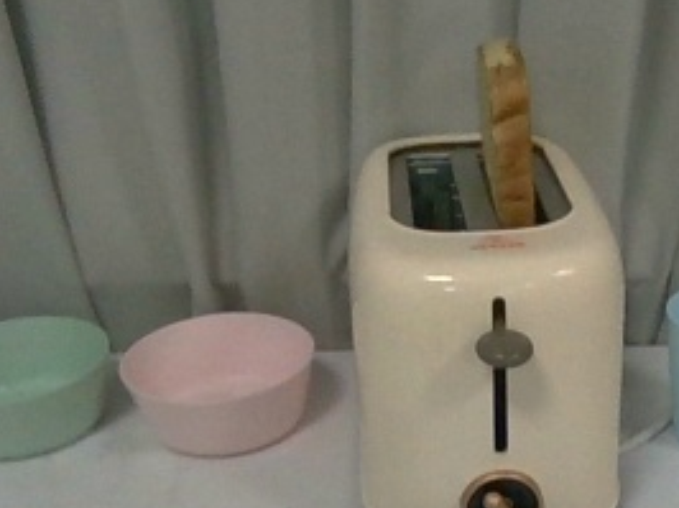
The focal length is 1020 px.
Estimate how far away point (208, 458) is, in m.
0.61
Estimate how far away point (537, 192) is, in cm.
53.5
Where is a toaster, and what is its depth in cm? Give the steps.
Position in the image: (486, 322)
Endpoints: (353, 339), (621, 339)
Apparent span = 621 − 353 = 268 px
Actual span ≈ 12.6 cm
Depth = focal length × actual span ÷ apparent span = 1020 × 12.6 ÷ 268 = 48.0 cm
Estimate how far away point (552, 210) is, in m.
0.50
